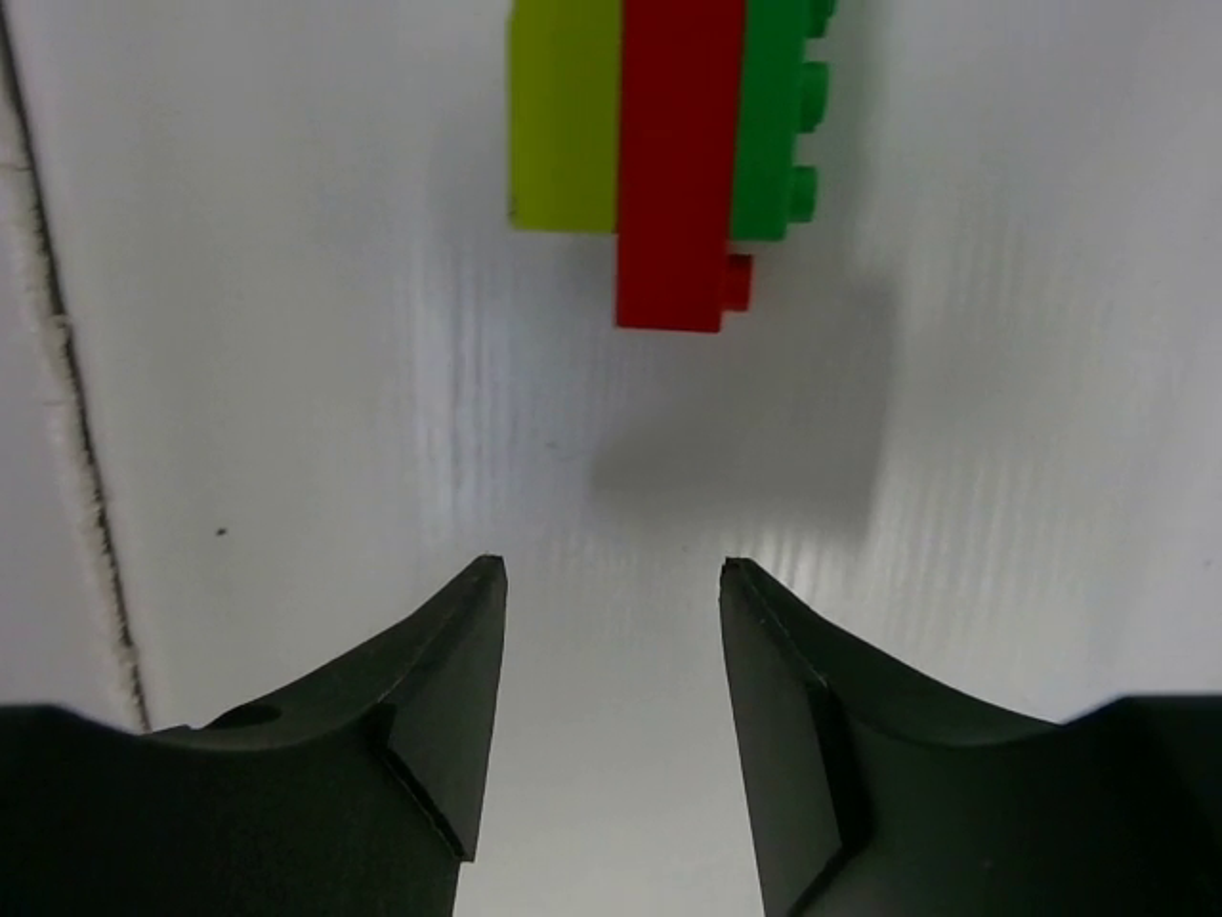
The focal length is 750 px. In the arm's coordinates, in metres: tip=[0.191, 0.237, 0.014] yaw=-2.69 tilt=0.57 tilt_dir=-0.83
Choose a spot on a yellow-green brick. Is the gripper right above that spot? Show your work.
Yellow-green brick: pixel (562, 39)
Where the gripper would land: (634, 522)
Error right in the image ≈ -0.007 m
Error up in the image ≈ 0.094 m
Image right, in the arm's axes = (cos(yaw), sin(yaw)) = (cos(-2.69), sin(-2.69)) = (-0.900, -0.436)
Image up, in the arm's axes = (-sin(yaw), cos(yaw)) = (0.436, -0.900)
Move = error right × image right + error up × image up = -0.007 × (-0.900, -0.436) + 0.094 × (0.436, -0.900) = (0.047, -0.082) m
Target = tip + move = (0.191, 0.237) + (0.047, -0.082) = (0.238, 0.155) m
Distance to move = √(0.047² + (-0.082)²) = 0.095 m
Lined up (within 0.02 m)? 0.095 ≥ 0.02, so no
